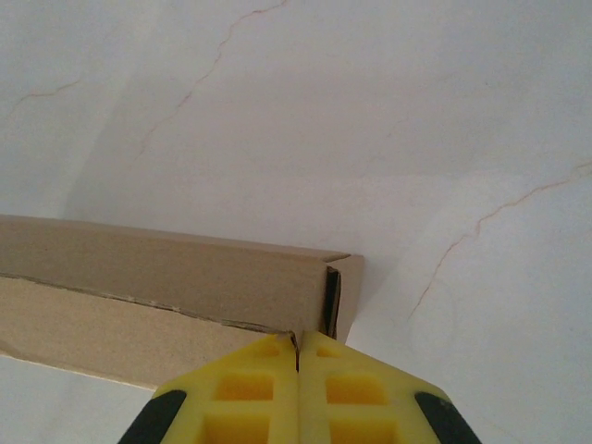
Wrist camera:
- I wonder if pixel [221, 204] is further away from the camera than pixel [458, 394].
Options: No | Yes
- Yes
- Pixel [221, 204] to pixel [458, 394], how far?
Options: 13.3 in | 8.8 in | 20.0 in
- 8.8 in
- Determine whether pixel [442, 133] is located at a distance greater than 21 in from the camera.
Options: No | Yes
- No
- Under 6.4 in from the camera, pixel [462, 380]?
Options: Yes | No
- No
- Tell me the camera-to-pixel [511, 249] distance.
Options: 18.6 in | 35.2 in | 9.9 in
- 9.9 in
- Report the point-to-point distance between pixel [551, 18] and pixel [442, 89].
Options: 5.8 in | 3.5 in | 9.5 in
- 3.5 in
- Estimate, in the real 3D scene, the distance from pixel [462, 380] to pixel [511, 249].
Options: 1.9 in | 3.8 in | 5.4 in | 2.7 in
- 3.8 in
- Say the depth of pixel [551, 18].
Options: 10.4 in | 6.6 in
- 10.4 in
